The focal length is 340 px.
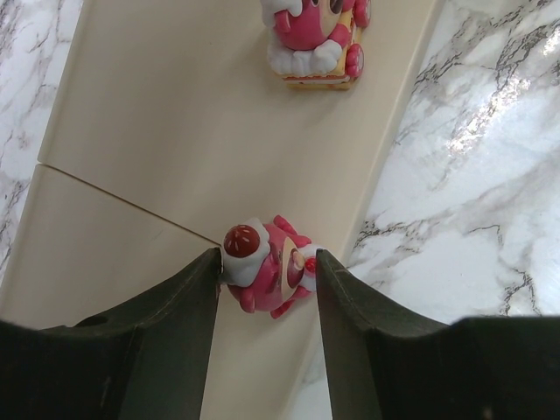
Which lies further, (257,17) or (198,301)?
(257,17)

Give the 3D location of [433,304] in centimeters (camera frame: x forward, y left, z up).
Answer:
(18.5, -8.2, -4.9)

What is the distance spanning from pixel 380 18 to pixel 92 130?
203 millimetres

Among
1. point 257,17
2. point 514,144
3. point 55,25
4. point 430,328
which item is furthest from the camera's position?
point 55,25

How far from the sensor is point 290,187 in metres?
0.19

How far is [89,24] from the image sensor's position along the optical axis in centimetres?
24.7

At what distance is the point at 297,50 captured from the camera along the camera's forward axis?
0.507ft

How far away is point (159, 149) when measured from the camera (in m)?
0.22

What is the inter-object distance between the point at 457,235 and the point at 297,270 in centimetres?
9.3

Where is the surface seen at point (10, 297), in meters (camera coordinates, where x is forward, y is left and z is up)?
(0.265, 0.213, -0.066)

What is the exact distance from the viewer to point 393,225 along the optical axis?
0.19 meters

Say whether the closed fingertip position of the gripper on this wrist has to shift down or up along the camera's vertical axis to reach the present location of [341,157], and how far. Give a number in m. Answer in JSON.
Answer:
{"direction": "up", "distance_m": 0.048}

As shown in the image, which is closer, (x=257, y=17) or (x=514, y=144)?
(x=514, y=144)

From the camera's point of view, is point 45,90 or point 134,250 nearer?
point 134,250

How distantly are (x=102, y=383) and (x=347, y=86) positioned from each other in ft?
0.54

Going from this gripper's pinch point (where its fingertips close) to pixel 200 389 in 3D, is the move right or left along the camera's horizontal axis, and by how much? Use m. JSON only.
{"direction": "left", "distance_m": 0.021}

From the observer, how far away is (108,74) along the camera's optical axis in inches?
9.45

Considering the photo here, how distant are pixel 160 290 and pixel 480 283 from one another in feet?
0.53

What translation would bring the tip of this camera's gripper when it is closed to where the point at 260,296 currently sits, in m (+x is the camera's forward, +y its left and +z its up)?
(-0.007, 0.003, -0.015)

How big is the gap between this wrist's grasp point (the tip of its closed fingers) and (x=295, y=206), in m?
0.05

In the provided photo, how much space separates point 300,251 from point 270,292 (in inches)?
1.05

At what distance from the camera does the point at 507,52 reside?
0.18m

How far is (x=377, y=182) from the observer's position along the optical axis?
0.19 m

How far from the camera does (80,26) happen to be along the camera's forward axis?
0.819 feet

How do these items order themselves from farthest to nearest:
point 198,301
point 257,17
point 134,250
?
point 134,250, point 257,17, point 198,301

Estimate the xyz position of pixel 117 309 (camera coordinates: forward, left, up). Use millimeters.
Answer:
(84, 41, -24)
